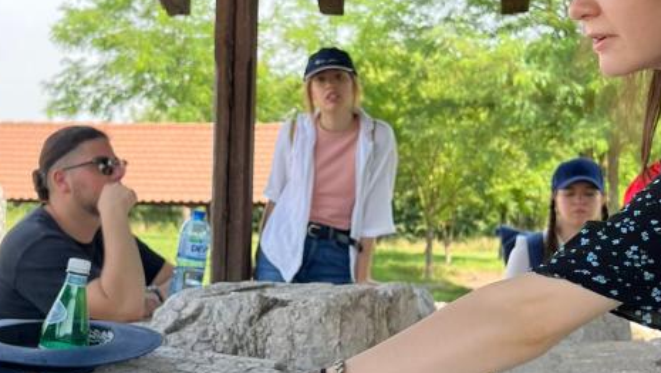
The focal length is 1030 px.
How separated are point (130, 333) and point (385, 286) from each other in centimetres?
129

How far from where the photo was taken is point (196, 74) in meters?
26.9

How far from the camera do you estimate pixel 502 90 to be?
18.9 meters

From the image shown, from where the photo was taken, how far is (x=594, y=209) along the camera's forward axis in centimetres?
541

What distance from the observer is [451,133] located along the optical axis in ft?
64.3

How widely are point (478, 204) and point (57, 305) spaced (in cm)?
2123

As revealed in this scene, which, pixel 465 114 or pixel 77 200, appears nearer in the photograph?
pixel 77 200

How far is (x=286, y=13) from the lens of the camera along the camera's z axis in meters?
26.0

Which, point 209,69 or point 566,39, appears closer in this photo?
point 566,39

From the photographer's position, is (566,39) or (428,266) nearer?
(566,39)

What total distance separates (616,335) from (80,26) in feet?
80.3

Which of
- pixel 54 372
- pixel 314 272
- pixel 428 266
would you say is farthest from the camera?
pixel 428 266

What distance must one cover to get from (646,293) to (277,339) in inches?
55.6

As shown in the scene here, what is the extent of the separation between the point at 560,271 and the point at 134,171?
62.5 ft

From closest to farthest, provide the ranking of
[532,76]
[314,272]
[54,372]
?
[54,372]
[314,272]
[532,76]

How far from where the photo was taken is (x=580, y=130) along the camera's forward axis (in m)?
17.6

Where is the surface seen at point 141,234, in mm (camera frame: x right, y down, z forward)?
(-4650, 1174, 25184)

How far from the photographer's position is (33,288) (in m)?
3.71

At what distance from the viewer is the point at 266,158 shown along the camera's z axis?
63.6ft

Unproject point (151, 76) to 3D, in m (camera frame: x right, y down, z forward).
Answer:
(-4.73, -2.91, 27.00)

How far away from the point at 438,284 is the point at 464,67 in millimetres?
4691

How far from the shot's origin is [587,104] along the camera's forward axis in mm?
18414

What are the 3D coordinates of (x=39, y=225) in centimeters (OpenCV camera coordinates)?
(-112, 15, 391)
